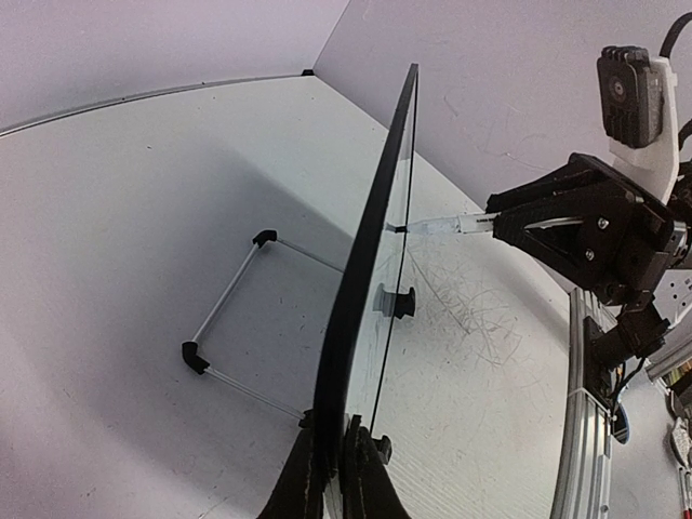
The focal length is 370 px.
Is the camera closer to the spot at x=630, y=406 than to the spot at x=261, y=270? Answer in JSON. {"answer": false}
The spot at x=199, y=184 or the spot at x=69, y=236: which one is farther away from the camera? Answer in JSON. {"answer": "spot at x=199, y=184"}
Of the spot at x=17, y=289 and the spot at x=595, y=141, which sits deeper in the scene? Answer in JSON. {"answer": "spot at x=595, y=141"}
Determine whether the spot at x=165, y=468 is positioned at a distance of less than 9.7 cm from the camera. Answer in JSON. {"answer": false}
Determine the distance from the spot at x=630, y=406 to the spot at x=595, y=141. In cm, please. Answer in JSON. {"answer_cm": 50.1}
